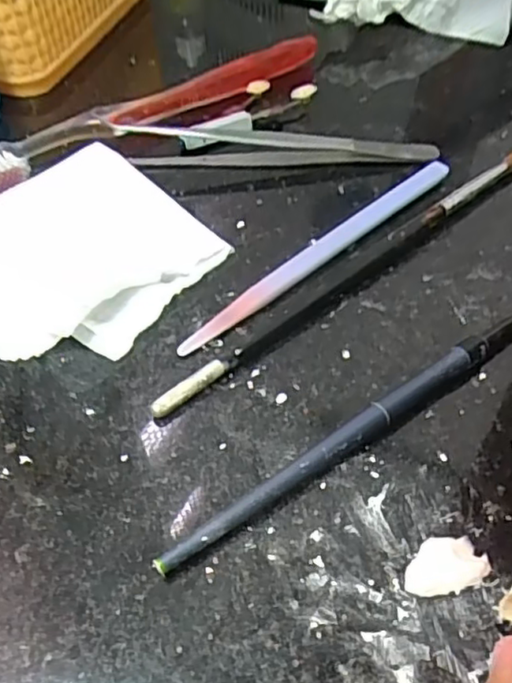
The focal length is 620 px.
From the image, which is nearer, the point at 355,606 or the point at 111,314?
the point at 355,606

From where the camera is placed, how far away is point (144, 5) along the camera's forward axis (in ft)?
1.340

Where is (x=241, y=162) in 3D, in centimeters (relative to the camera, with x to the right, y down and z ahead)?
(-0.8, -7.1, 29.8)

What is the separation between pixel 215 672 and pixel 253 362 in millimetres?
107

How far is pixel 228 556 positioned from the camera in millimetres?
171

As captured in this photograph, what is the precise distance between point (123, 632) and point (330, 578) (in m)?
0.060

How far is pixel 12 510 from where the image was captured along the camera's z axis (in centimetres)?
18.1

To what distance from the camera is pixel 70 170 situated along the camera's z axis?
28.6cm

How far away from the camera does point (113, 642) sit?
152 millimetres

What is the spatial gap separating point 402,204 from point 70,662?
0.701ft

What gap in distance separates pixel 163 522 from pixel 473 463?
0.318ft

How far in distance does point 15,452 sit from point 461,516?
14.1cm

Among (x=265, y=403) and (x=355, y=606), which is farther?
(x=265, y=403)

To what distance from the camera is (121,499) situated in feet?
0.604

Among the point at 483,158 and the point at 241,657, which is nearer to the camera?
the point at 241,657

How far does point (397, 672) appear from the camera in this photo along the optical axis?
14.7cm

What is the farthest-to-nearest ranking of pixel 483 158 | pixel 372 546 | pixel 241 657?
pixel 483 158 → pixel 372 546 → pixel 241 657

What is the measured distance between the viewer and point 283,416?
205mm

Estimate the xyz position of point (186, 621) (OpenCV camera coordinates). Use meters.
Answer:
(-0.019, 0.077, 0.156)

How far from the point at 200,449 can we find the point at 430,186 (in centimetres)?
15.4

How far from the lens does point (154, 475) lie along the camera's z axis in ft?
0.622

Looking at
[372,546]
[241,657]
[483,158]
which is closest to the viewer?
[241,657]

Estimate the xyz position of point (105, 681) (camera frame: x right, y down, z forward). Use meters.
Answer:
(-0.040, 0.089, 0.145)
